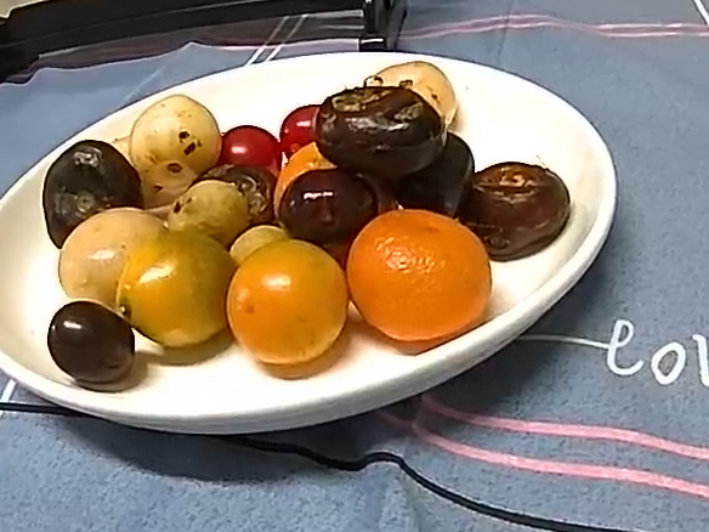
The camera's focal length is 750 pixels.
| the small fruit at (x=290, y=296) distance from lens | 22.0 centimeters |
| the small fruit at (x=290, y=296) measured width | 3.6 centimeters |
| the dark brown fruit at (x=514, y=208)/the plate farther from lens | The plate |
